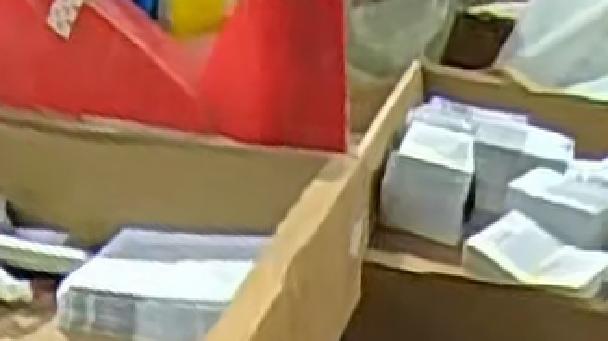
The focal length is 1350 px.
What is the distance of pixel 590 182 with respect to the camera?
2.647 ft

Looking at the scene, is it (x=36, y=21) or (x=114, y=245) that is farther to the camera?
(x=36, y=21)

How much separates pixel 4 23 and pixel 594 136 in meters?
0.58

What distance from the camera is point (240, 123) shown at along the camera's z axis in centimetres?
49.7

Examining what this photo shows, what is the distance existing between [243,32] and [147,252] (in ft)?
0.27

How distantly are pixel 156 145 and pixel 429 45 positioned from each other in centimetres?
101.9

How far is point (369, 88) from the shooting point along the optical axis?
138.3 centimetres

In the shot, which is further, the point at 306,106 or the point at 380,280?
the point at 380,280

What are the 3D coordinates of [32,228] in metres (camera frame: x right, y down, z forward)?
(-0.096, 0.021, 0.491)

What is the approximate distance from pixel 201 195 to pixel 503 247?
0.30m

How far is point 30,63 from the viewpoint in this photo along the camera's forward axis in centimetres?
54.5

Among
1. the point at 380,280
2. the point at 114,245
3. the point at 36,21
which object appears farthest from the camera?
the point at 380,280

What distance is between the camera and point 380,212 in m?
0.86

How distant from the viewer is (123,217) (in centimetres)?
49.1

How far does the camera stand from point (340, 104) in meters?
0.49

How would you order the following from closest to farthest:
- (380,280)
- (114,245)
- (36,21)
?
(114,245)
(36,21)
(380,280)

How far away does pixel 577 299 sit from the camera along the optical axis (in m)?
0.69

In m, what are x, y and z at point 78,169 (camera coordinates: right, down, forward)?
(-0.079, 0.000, 0.484)

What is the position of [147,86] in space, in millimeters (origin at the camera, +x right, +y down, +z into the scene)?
(-58, -31, 506)

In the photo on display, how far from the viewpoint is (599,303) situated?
27.20 inches

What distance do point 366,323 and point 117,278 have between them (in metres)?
0.27

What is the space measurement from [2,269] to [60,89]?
0.10 m
